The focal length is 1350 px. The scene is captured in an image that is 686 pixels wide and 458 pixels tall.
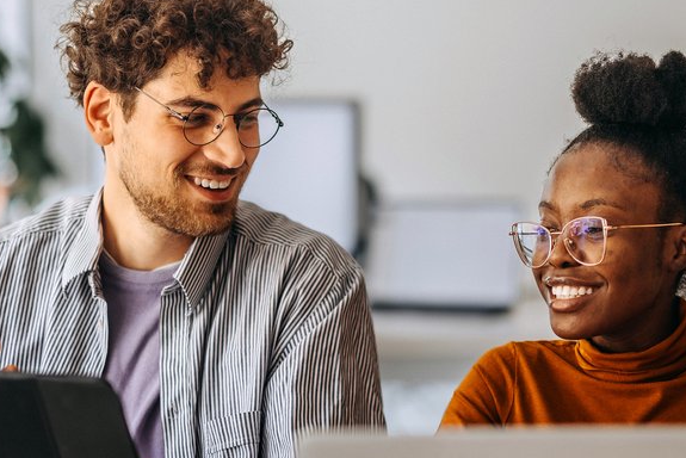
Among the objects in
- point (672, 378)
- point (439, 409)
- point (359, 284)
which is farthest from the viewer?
point (439, 409)

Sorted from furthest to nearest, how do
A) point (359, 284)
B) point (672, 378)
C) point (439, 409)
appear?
point (439, 409) → point (359, 284) → point (672, 378)

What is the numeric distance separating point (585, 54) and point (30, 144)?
6.61 feet

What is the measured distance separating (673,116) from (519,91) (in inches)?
142

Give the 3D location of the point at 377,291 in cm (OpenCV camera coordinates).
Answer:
(9, 17, 358)

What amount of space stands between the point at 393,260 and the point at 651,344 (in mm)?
2158

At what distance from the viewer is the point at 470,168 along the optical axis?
5.08m

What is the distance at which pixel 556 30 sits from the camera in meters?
5.05

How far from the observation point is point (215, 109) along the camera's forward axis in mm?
1753

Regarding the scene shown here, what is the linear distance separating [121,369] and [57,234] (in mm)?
208

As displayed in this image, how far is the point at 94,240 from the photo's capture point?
1.74m

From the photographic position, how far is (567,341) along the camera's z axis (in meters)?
1.52

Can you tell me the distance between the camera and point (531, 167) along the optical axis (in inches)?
199

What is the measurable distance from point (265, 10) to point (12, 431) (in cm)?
87

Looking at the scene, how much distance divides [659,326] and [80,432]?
674 mm

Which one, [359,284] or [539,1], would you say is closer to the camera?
[359,284]

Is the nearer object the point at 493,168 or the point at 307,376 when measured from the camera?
the point at 307,376

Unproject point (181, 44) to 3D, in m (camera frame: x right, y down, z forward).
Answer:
(-0.20, -0.23, 1.75)

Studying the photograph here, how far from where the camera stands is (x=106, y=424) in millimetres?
1098

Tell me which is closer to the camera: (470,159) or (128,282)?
(128,282)

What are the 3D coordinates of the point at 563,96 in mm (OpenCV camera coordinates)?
(817, -492, 4986)

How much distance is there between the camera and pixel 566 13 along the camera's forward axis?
16.6 ft

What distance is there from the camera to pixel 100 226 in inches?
69.7
